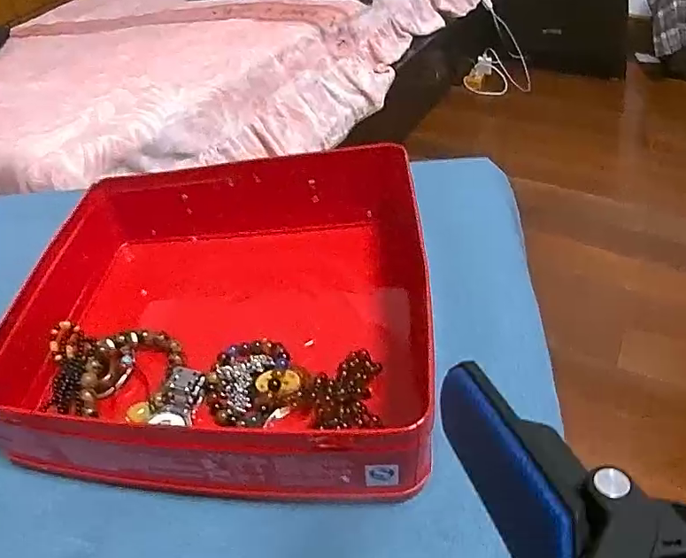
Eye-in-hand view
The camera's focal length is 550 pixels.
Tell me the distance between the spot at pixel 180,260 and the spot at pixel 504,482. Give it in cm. ~37.5 cm
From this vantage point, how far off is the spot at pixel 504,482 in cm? ~9.1 cm
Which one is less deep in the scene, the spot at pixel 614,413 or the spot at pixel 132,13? the spot at pixel 614,413
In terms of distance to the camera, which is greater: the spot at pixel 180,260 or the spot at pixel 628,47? the spot at pixel 628,47
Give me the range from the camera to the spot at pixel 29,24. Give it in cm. ~183.2 cm
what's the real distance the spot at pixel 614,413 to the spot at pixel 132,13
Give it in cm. ~167.9 cm
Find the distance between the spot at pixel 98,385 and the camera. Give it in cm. ~31.4 cm
